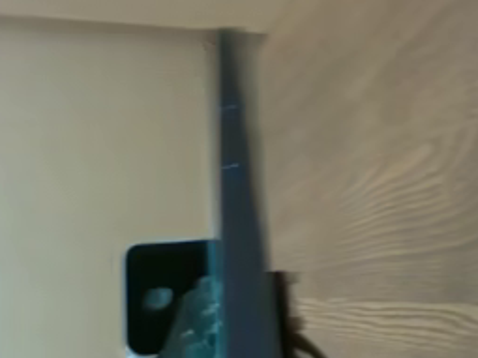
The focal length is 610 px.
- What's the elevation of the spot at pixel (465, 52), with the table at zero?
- Its height is 0.000 metres.
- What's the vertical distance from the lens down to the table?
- The camera is at 0.248 metres.
